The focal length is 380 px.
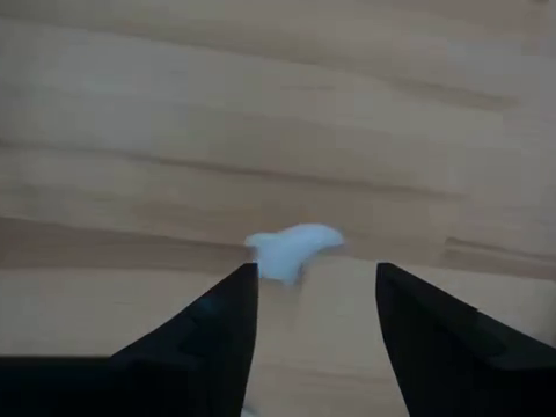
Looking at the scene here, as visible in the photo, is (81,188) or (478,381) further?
(81,188)

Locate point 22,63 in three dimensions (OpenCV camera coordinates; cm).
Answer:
(-8.1, -4.6, 12.0)

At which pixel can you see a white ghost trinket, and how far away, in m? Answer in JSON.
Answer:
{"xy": [294, 248], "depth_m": 0.137}

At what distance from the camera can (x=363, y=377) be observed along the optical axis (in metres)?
0.153

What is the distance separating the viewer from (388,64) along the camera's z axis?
0.122 m

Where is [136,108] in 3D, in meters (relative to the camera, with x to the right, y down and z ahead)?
(-0.046, -0.033, 0.124)

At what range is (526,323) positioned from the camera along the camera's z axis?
147 millimetres

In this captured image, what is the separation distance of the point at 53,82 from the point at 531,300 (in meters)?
0.187

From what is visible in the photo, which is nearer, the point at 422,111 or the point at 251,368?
the point at 422,111

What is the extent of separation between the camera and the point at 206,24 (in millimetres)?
118

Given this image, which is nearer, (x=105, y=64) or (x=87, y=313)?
(x=105, y=64)

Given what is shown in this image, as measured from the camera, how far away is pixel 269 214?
0.134 meters

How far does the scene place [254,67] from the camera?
12.1 cm

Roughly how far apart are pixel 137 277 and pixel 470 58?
0.449 feet

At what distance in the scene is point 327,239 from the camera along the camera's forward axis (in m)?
0.137

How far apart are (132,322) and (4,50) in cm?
10.1

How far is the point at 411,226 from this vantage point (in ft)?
0.447

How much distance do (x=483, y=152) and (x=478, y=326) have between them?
0.267 feet
